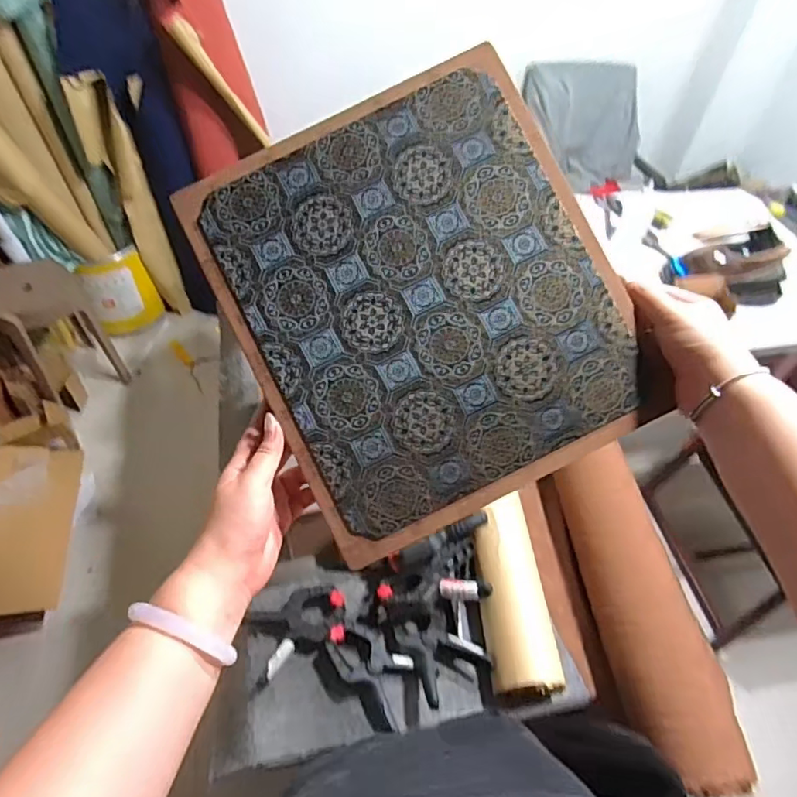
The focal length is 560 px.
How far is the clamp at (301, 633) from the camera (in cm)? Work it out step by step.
Edge pixels: (334, 586), (253, 693)
Actual size ≈ 20.0 cm
Apparent size = √((334 − 253)² + (693 − 586)²) = 134 px
Distance = focal length × actual size ÷ apparent size = 560 × 20.0 ÷ 134 = 83.6 cm
